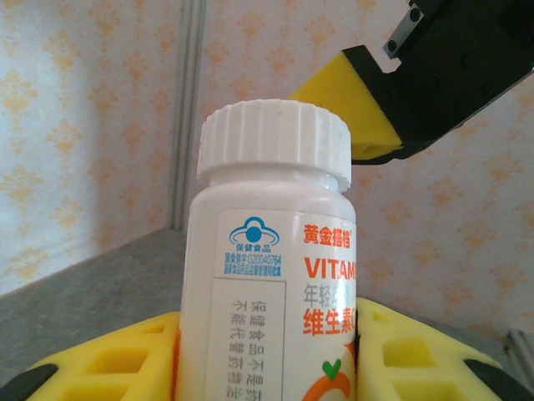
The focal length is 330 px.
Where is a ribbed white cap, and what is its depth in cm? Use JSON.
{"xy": [275, 131], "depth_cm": 7.1}
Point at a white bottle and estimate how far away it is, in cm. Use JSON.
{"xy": [268, 325], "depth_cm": 6.2}
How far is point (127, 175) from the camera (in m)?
0.64
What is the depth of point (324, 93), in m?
0.15
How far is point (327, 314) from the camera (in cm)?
6.5
